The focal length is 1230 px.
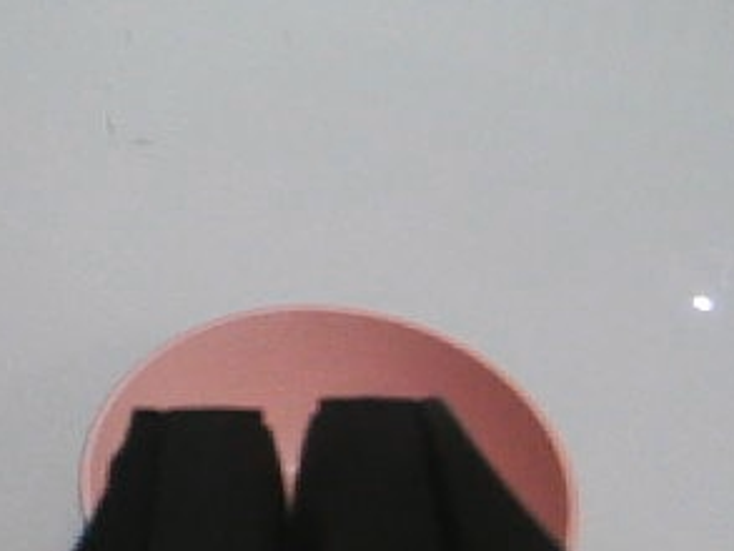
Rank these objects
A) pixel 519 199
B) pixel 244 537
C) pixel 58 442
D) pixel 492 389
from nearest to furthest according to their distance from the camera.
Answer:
pixel 244 537 < pixel 492 389 < pixel 58 442 < pixel 519 199

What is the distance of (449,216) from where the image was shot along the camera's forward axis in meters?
0.55

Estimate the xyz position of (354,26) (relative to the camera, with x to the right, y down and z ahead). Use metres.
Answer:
(-0.007, -0.140, 0.684)

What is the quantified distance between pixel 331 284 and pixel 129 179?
113 mm

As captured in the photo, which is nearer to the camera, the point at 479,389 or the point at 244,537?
the point at 244,537

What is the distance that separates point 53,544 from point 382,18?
1.306ft

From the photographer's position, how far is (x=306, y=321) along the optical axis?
0.40m

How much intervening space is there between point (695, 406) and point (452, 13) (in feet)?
1.04

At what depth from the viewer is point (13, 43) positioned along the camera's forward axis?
25.10 inches

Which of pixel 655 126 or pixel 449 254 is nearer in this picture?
pixel 449 254

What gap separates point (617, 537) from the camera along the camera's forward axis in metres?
0.41

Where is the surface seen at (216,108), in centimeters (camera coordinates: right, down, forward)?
(-7.4, -8.2, 60.1)

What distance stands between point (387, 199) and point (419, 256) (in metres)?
0.04

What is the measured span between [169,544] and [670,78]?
0.61 m

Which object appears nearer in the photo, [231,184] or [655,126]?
[231,184]

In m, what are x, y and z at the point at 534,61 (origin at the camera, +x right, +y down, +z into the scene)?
(0.090, -0.116, 0.668)

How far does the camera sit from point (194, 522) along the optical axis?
94mm

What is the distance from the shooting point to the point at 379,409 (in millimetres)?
112

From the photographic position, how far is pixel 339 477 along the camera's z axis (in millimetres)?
102

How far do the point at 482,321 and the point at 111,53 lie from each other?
266mm

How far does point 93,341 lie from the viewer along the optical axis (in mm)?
462

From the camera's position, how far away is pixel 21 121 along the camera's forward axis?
57.8cm

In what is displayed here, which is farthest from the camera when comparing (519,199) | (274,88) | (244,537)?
(274,88)
